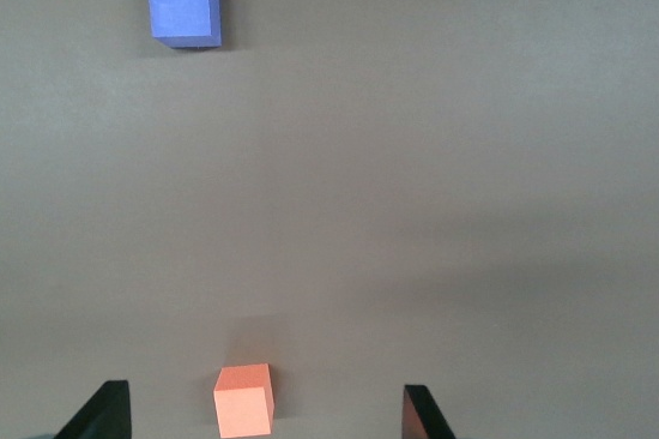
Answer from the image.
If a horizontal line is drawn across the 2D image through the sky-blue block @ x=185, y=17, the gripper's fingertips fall below it.
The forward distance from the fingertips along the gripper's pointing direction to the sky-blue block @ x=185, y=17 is 325 millimeters.
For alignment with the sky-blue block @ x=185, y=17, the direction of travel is left.
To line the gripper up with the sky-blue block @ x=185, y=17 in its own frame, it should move 102 millimeters left and 229 millimeters up.
